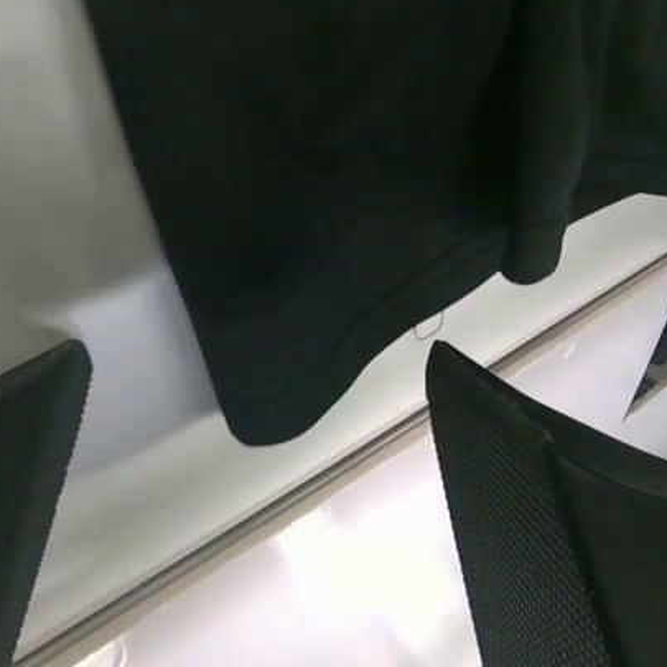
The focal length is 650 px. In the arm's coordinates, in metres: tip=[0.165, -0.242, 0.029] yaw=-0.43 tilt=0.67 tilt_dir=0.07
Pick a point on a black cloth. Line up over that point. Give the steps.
Black cloth: at (382, 81)
Where the gripper would land: (217, 316)
Offset right in the image ≈ 0.048 m
Offset up in the image ≈ 0.051 m
Image right, in the arm's axes = (cos(yaw), sin(yaw)) = (cos(-0.43), sin(-0.43)) = (0.909, -0.417)
Image up, in the arm's axes = (-sin(yaw), cos(yaw)) = (0.417, 0.909)
Move = offset right × image right + offset up × image up = 0.048 × (0.909, -0.417) + 0.051 × (0.417, 0.909) = (0.065, 0.026) m
New position = tip + move = (0.165, -0.242) + (0.065, 0.026) = (0.230, -0.216) m
Distance to move = √(0.065² + 0.026²) = 0.070 m
Lined up to begin with (within 0.02 m)? 0.070 ≥ 0.02, so no
